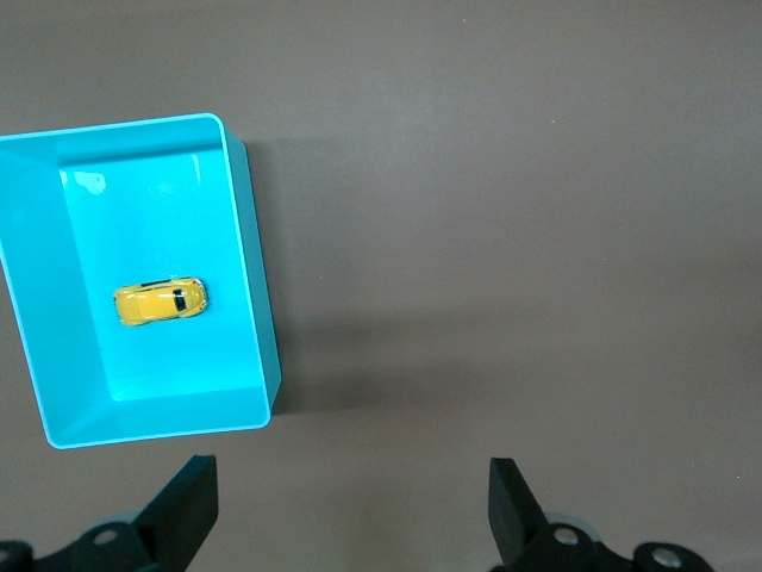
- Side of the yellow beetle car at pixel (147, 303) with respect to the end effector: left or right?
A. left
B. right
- A
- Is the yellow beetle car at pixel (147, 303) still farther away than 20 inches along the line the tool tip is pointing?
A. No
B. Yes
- A
